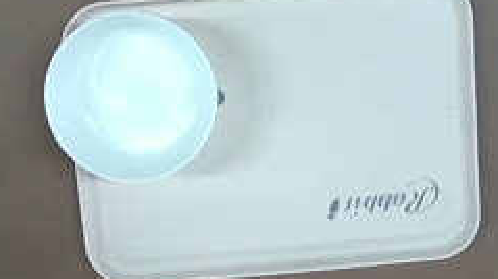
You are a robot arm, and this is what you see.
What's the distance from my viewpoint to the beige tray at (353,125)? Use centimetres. 61.5 cm.
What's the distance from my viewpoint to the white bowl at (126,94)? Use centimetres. 59.3 cm.
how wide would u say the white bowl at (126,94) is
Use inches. 4.8 in.
